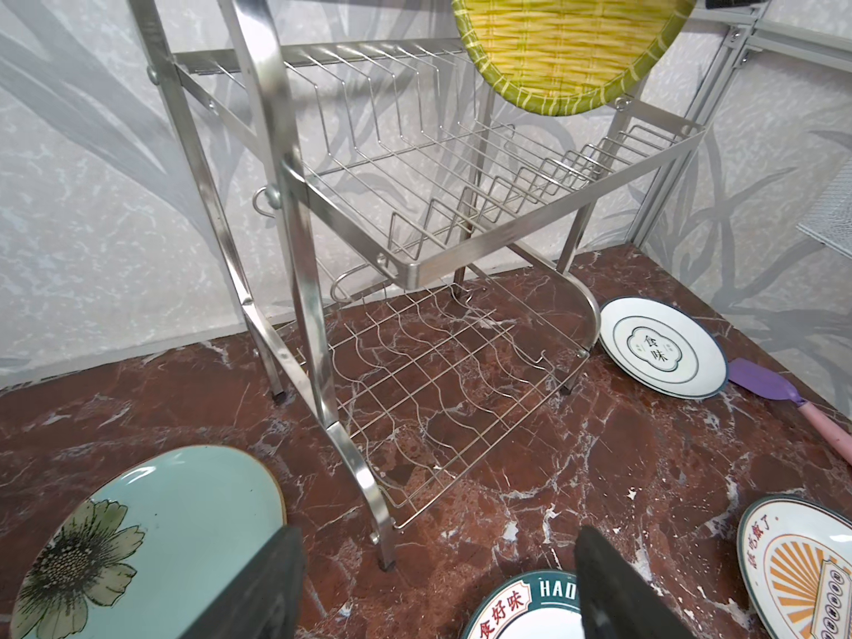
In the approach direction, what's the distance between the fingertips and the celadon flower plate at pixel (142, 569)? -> 15.2 cm
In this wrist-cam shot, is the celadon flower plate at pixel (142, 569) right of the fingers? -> nope
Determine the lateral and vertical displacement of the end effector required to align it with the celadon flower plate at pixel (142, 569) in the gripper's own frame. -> 26.5 cm to the left and 23.6 cm down
